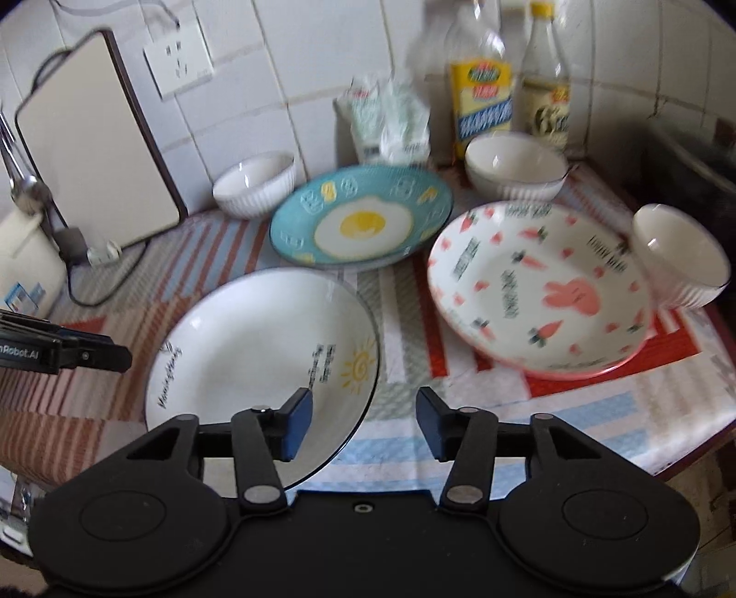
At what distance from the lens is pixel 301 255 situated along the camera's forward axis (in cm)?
34.6

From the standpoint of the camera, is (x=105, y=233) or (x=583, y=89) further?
(x=105, y=233)

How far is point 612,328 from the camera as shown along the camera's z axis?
0.23 metres

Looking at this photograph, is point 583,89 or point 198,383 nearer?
point 198,383

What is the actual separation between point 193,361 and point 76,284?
43.8 centimetres

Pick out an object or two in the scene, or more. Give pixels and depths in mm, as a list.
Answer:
- blue fried-egg plate (361, 221): 377 mm
- bag (391, 120): 386 mm
- cutting board (92, 152): 361 mm
- sun drawing (357, 369): 238 mm
- pink rabbit plate (538, 290): 270 mm

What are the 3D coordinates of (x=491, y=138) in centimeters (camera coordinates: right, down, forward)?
(15.6, -21.9, 35.3)

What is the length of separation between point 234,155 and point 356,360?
386 millimetres

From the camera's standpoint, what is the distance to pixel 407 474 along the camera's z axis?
0.21 meters

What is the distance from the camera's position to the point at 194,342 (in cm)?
28.9

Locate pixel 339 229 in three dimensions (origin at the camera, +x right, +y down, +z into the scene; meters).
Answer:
(-0.026, -0.101, 0.377)

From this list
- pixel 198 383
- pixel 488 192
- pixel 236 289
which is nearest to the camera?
pixel 198 383

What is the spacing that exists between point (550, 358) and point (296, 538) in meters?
0.23

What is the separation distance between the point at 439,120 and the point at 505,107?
10.1 centimetres

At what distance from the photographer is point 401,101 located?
0.38 m

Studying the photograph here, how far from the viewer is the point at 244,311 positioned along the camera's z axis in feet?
0.99

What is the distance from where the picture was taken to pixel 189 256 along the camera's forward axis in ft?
1.38

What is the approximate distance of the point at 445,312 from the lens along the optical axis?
0.795 feet
